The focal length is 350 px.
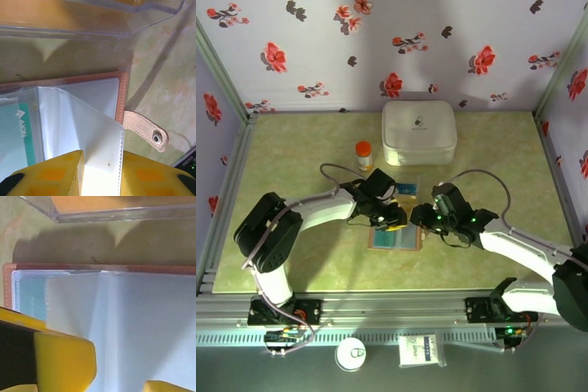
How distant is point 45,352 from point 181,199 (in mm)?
99

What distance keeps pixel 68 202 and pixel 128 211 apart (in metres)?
0.035

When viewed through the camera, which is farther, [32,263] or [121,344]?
[32,263]

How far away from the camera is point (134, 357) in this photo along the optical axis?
18.2 cm

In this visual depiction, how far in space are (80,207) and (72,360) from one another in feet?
0.327

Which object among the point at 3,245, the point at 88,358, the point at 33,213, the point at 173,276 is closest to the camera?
the point at 88,358

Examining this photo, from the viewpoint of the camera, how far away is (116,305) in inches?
7.32

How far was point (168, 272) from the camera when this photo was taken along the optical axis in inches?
6.72

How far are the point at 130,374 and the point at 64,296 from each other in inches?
2.18

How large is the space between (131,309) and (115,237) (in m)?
0.042

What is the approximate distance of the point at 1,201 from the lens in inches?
9.77

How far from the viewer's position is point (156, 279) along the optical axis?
0.562 ft

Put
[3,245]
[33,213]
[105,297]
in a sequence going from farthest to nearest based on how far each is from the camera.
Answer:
[3,245] → [33,213] → [105,297]

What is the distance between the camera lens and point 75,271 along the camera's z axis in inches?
8.19

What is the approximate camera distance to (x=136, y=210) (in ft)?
0.601

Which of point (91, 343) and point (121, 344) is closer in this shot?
point (91, 343)

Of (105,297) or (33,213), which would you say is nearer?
(105,297)

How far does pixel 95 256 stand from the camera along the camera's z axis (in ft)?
0.669

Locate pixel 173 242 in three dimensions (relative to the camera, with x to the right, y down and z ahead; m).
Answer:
(0.038, -0.026, 0.175)

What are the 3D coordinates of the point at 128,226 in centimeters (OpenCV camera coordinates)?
(1.6, -3.7, 18.9)

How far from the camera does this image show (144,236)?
0.603ft

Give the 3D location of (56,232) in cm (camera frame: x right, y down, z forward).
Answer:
(-2.7, -3.9, 22.0)

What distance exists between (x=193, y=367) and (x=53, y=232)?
0.383ft
